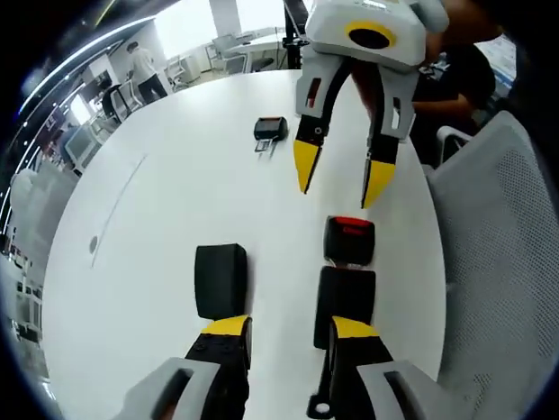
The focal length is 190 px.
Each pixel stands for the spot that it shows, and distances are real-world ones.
Let me check the distance from the point at [144, 162] to the point at [265, 95]. Tell me briefly. Close to 32.9cm.
What distance separates the point at [322, 105] from the camera? Answer in a sentence. I'd estimate 13.4cm.
Give the 3D distance separating the point at [283, 362] and the point at [384, 105]. Answer in a sentence. It's about 24.2cm.
Range to the point at [384, 105]? Answer in a sentence. Its depth is about 11.8cm.
In this image, is the point at [283, 362] over 9cm away from the camera? yes
For the point at [265, 95] and the point at [144, 162], how much farther from the camera is the first? Tell me briefly. Approximately 6.6cm.
